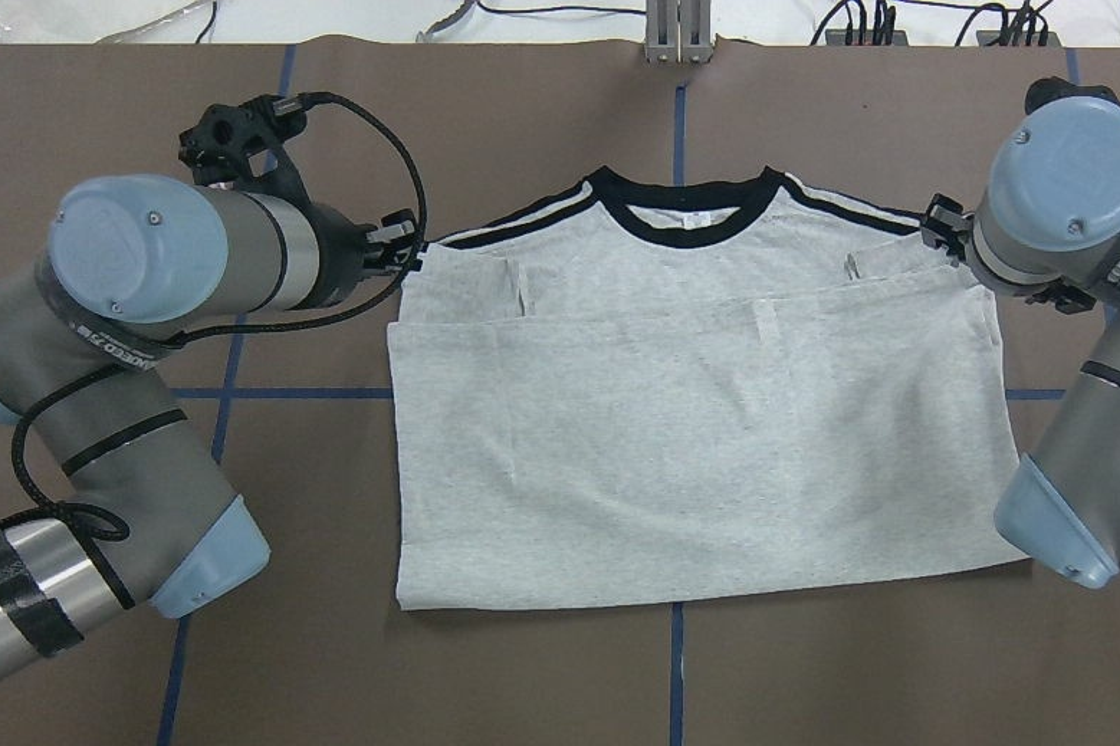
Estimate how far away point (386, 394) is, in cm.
89.2
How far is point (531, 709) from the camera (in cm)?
79.7
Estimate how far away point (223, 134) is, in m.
0.66
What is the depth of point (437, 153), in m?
0.99
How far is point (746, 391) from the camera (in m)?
0.89
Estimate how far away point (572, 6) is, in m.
1.20
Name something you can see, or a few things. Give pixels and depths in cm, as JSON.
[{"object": "aluminium frame post", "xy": [676, 30], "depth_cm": 99.2}]
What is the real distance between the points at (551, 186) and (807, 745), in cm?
58.3
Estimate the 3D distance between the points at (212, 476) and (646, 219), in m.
0.50
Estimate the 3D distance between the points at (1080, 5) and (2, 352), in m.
1.18
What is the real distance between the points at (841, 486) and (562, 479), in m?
0.24
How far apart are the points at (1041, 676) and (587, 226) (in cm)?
57.6
